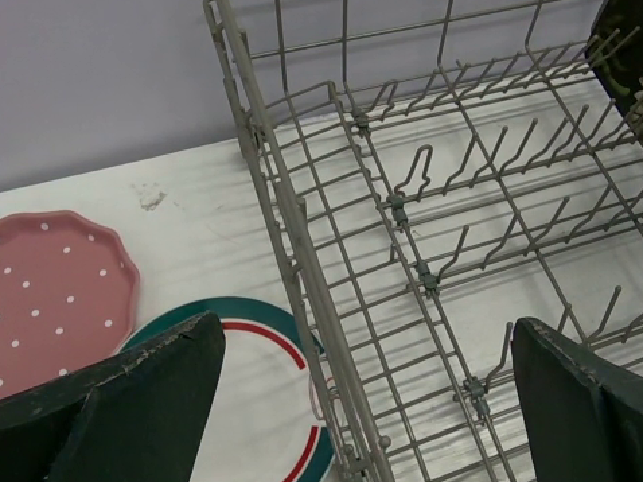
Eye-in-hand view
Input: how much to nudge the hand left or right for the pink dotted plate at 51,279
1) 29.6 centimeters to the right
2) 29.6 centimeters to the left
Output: 2
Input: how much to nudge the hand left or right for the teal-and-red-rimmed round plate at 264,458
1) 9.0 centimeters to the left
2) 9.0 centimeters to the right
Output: 1
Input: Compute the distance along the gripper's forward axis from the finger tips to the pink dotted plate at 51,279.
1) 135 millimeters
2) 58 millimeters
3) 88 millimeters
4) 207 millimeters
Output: 4
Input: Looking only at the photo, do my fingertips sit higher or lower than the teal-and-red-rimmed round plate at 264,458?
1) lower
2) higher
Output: 2
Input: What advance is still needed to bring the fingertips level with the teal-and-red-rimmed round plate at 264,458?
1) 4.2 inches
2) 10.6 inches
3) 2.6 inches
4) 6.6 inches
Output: 3
